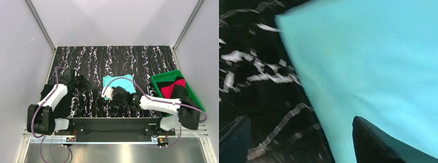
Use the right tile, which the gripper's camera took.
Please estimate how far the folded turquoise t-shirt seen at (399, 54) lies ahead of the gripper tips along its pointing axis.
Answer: 99 mm
